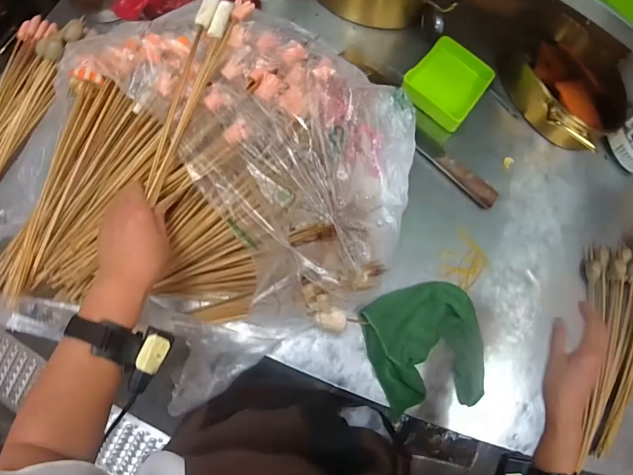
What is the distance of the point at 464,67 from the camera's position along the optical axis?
68.2 centimetres

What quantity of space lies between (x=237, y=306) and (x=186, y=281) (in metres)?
0.07

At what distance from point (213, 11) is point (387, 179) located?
0.986 ft

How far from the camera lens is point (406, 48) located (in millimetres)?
813

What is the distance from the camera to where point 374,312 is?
0.55 metres

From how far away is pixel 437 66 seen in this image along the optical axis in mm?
673

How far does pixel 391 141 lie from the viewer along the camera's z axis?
500mm

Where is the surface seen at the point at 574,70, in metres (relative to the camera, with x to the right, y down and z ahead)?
(0.575, -0.319, 0.724)

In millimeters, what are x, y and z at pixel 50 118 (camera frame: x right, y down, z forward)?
(-385, -176, 516)

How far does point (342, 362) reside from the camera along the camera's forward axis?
0.56 m

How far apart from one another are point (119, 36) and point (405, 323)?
0.52 m

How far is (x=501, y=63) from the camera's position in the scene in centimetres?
76.7

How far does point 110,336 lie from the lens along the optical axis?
0.34 meters

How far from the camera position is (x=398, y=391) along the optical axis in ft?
1.78

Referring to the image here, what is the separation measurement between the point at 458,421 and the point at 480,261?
233 mm

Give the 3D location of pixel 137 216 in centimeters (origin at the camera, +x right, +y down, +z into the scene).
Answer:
(-18.0, -2.0, 40.1)
